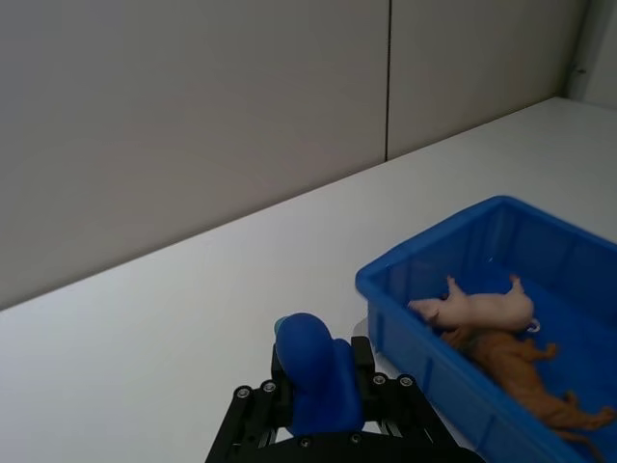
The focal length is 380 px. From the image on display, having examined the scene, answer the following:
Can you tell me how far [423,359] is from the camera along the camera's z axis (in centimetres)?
24.5

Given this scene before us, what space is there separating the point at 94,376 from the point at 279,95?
0.331 m

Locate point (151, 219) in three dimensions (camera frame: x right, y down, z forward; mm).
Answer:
(-177, -7, 425)

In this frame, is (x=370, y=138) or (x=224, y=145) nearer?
(x=224, y=145)

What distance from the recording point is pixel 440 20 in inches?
19.79

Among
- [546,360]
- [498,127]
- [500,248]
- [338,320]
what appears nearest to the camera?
[546,360]

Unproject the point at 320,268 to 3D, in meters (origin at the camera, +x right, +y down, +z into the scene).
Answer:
(0.011, 0.044, 0.388)

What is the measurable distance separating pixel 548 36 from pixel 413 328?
64.3cm

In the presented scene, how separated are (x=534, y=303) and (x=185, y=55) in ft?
1.287

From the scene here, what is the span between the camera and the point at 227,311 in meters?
0.350

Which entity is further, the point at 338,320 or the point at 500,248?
the point at 500,248

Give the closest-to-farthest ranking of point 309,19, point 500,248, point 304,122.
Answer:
point 500,248 < point 309,19 < point 304,122

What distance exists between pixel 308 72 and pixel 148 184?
21.9 centimetres

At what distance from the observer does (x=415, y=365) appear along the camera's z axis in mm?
261

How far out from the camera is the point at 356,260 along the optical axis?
1.297ft

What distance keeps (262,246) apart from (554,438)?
307mm

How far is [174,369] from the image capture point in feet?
0.995

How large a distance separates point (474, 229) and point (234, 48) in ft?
0.958

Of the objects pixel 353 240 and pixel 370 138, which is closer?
pixel 353 240

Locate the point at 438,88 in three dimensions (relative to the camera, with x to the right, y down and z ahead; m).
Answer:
(0.190, -0.204, 0.562)

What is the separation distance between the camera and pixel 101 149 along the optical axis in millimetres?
366

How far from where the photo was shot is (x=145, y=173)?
39.8cm

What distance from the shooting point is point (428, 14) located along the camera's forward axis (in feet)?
1.603
